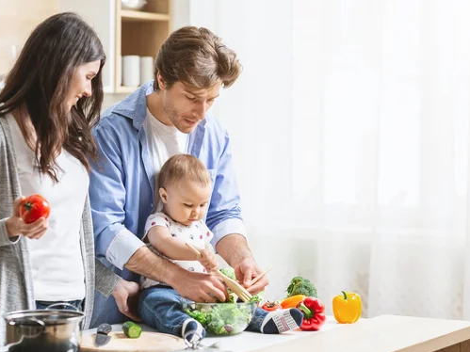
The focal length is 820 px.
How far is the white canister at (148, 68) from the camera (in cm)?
388.1
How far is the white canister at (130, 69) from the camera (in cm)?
382.4
